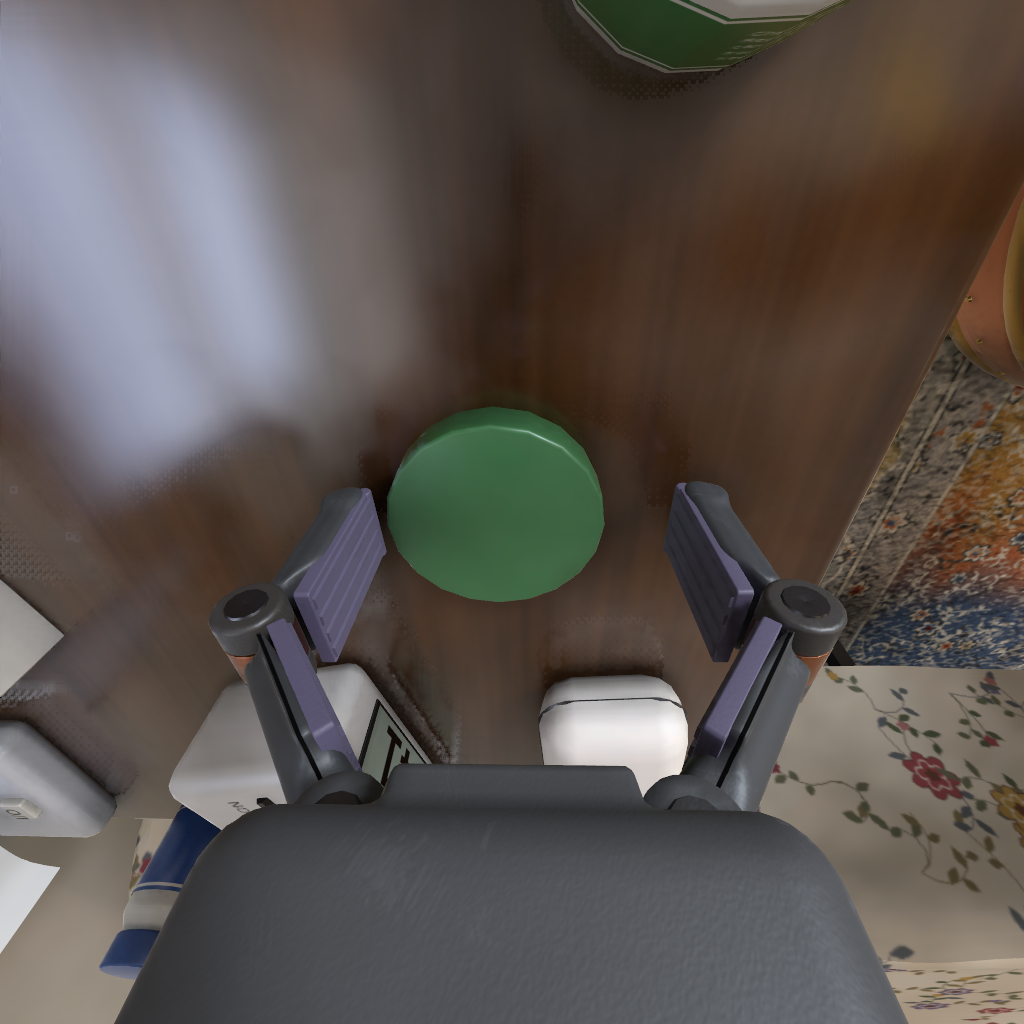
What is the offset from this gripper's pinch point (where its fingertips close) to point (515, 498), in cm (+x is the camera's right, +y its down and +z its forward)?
(-0.2, -0.8, -0.6)

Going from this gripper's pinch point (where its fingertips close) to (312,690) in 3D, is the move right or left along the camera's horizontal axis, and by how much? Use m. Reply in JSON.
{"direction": "left", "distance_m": 0.038}

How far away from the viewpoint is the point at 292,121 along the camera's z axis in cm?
9.5

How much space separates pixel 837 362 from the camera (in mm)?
120

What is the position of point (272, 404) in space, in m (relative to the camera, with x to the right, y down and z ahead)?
(-0.069, -0.031, 0.131)

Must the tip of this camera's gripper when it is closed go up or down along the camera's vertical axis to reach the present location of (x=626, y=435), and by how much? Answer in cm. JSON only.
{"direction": "up", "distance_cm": 2.6}

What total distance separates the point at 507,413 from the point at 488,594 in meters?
0.062

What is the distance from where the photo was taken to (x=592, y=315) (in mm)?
115

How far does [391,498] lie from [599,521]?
2.42 inches

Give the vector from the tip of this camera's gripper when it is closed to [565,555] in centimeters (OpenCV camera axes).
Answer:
(1.4, 1.0, 0.6)

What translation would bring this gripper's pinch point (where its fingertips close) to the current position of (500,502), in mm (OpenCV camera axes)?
(-6, -6, -5)

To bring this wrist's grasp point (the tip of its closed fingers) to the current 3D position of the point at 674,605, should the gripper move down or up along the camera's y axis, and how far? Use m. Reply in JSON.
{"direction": "down", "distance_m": 0.032}

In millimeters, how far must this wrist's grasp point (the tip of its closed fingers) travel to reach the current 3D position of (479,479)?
20

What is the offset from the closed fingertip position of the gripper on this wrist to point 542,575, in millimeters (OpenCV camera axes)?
(7, 17, 11)

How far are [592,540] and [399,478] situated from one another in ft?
0.198

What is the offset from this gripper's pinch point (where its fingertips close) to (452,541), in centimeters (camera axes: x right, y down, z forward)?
(-2.1, 0.5, 0.4)

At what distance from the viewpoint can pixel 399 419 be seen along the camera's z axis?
0.435 ft

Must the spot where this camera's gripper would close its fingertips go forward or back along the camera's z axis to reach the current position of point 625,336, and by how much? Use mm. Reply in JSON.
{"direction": "back", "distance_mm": 19}

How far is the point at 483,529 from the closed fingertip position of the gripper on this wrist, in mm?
12

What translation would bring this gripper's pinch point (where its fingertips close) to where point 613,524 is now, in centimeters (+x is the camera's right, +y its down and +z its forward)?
(3.1, 0.1, 1.6)
